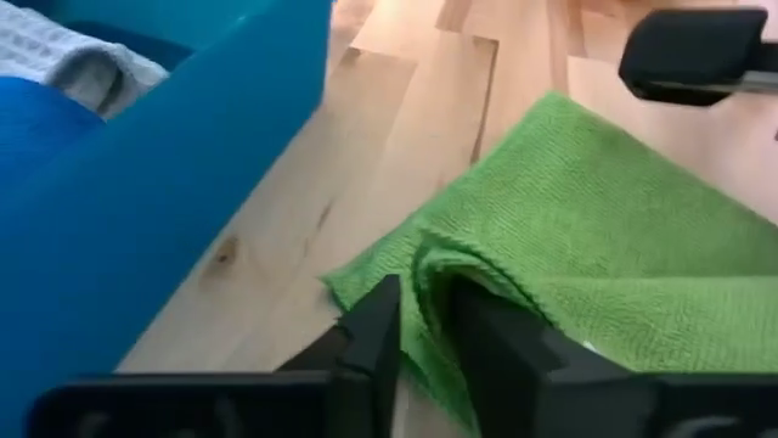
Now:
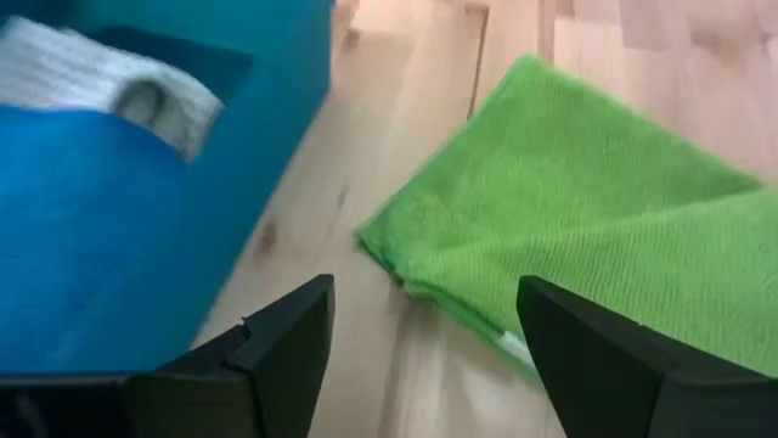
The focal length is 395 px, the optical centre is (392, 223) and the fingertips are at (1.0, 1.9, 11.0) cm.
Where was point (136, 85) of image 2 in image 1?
[85, 56]
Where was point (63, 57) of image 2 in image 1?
[16, 33]
